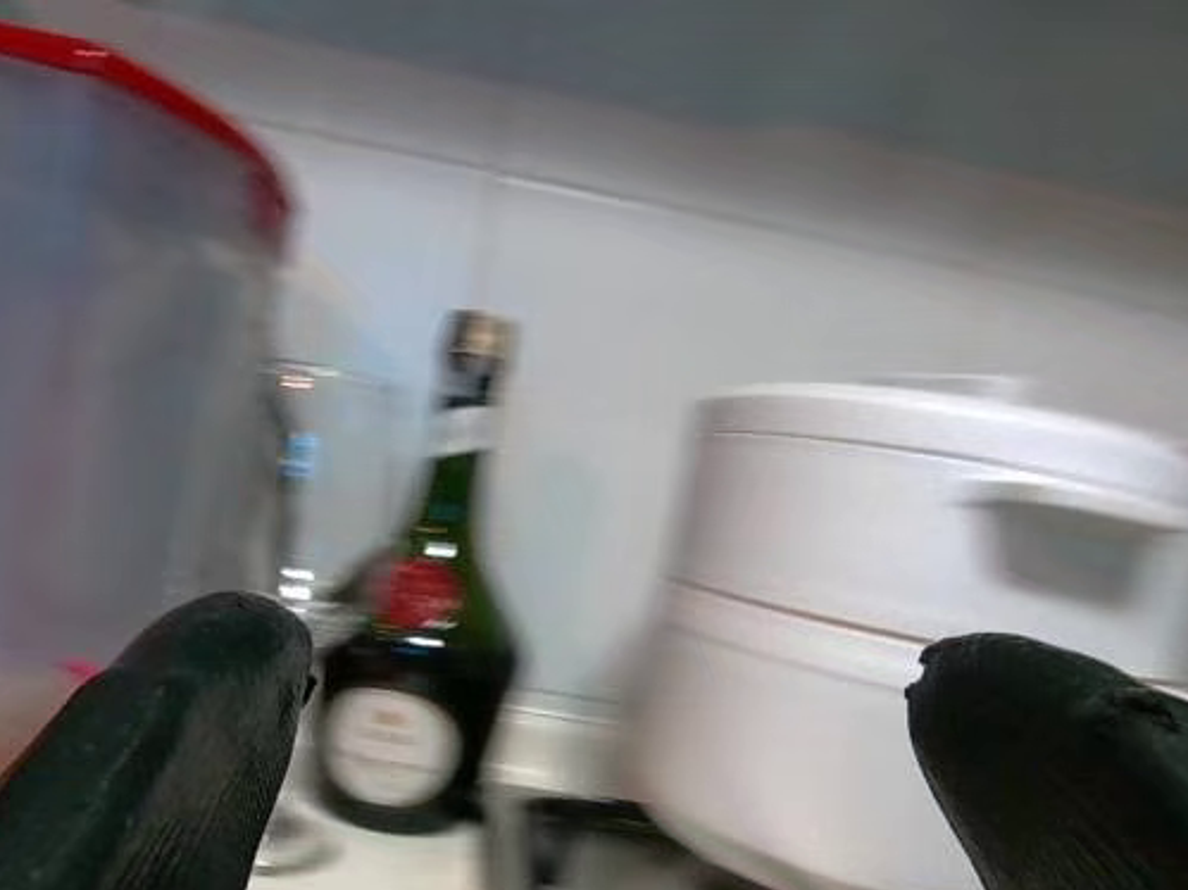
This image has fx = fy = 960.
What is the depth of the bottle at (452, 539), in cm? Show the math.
True span ≈ 24.8 cm
Edges: (376, 829), (509, 325)
Span in pixels = √((509 − 376)² + (829 − 325)²) = 521 px
Depth = focal length × true span / span in pixels = 960 × 24.8 / 521 = 45.7 cm
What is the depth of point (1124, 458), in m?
0.291
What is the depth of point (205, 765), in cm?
7.2
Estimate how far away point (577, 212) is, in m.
0.549
